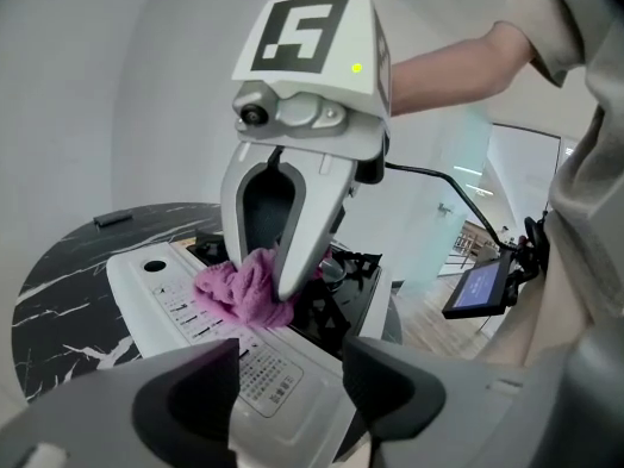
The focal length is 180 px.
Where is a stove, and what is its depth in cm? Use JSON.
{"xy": [345, 278], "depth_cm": 23.2}
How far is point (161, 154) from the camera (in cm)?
71.7
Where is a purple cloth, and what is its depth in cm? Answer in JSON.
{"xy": [239, 297], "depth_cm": 12.1}
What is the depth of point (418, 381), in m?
0.042
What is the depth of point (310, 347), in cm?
12.5
